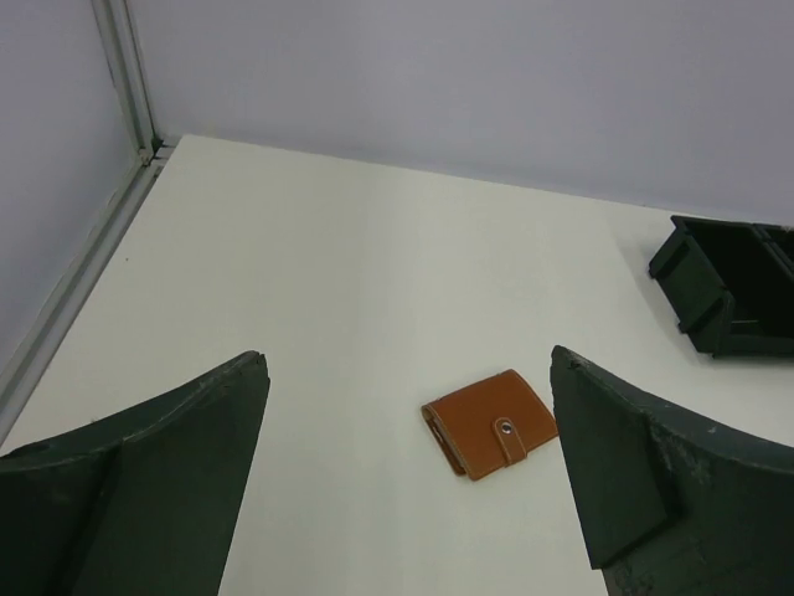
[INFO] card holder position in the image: (490, 424)
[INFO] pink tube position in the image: Not found.
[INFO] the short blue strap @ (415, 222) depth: Not in frame.
